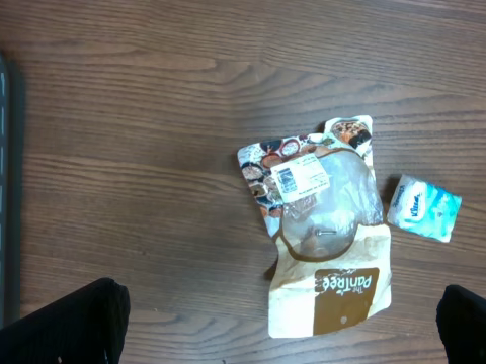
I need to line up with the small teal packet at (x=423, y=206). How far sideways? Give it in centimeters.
The left-right offset of the small teal packet at (x=423, y=206) with respect to the end effector is 14.5 cm right.
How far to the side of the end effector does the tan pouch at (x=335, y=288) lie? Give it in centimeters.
In the left-right direction, the tan pouch at (x=335, y=288) is displaced from the claw by 5.4 cm right.
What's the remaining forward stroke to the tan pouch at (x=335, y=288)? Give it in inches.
For the fingertips to be even with the tan pouch at (x=335, y=288), the arm must advance 6.9 in.
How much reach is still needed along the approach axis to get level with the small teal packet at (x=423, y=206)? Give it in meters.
For the fingertips to be even with the small teal packet at (x=423, y=206), the arm must advance 0.218 m.
